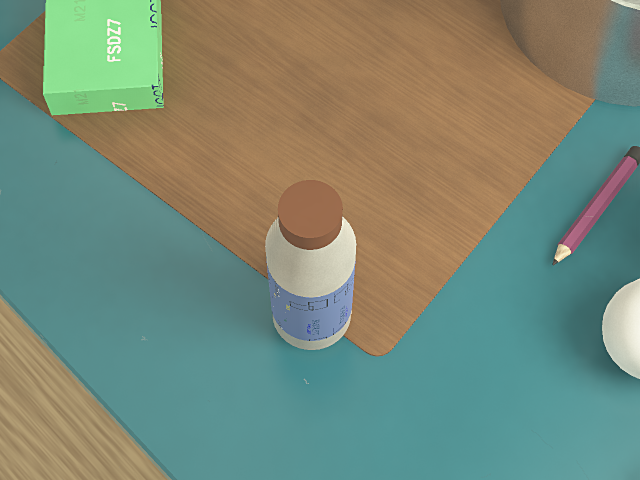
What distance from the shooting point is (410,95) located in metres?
0.683

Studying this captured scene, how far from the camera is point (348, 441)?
59.1 cm

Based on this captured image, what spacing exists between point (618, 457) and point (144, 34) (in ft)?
1.220

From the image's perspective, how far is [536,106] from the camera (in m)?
0.680

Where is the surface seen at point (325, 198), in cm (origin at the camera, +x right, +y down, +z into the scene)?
(0.3, -1.9, 50.5)

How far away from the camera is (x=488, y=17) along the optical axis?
27.89 inches

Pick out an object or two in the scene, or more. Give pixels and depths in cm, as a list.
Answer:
- bottle (311, 266): 51.9 cm

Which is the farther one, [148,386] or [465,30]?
[465,30]

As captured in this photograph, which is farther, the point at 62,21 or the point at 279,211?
the point at 62,21

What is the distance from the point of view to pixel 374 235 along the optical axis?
64.2cm

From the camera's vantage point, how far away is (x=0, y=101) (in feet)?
2.240

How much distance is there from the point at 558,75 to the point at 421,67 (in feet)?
0.280

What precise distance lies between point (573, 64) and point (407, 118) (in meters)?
0.105

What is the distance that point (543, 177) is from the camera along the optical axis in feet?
2.167

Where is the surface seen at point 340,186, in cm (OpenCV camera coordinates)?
(1.2, -3.2, 65.5)

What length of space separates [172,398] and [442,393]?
149mm

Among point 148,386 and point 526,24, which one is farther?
point 526,24

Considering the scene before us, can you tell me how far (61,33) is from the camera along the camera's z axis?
26.42 inches
